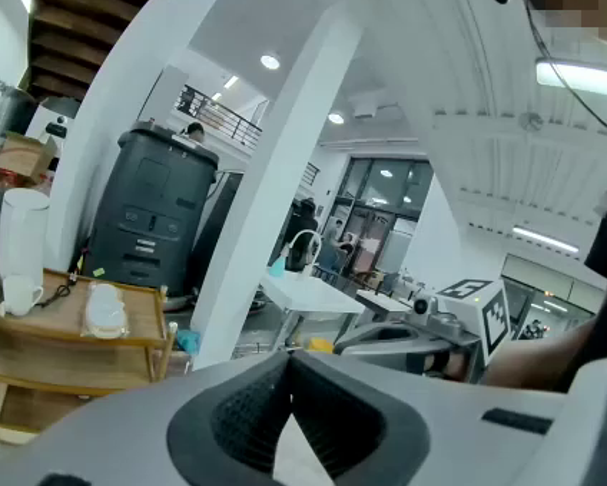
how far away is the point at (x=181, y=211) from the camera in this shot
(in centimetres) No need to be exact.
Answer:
It's about 109 centimetres away.
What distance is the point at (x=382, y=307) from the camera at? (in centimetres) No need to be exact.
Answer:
193 centimetres from the camera.
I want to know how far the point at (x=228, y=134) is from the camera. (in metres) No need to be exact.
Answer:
It's roughly 5.32 metres from the lens.
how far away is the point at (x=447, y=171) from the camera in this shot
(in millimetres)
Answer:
The point at (x=447, y=171) sits about 2903 millimetres away.
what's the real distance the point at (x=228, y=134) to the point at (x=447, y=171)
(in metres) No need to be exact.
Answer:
5.20 metres
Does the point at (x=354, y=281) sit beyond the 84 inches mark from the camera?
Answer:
yes
